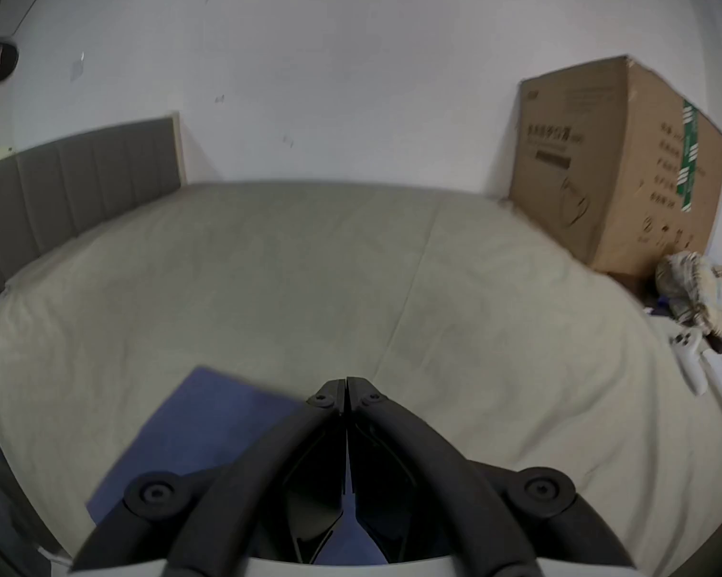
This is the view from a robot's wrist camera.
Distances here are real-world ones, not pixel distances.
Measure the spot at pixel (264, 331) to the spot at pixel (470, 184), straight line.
997 mm

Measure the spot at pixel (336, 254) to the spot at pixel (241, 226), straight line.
300 mm

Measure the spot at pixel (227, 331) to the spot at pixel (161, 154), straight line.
1131 mm

